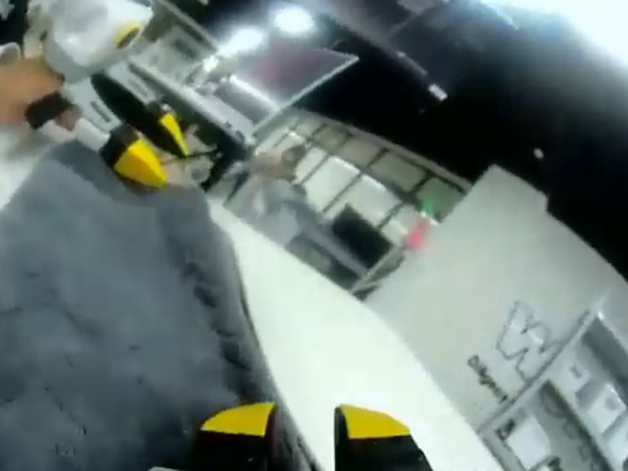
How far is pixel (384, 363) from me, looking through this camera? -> 51.7 cm
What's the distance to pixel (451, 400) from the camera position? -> 199.5 cm
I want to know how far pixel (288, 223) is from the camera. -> 224.1 cm
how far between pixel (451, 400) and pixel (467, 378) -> 23.9 cm
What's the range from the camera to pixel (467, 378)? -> 201.9 cm
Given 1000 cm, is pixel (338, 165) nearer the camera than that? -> Yes
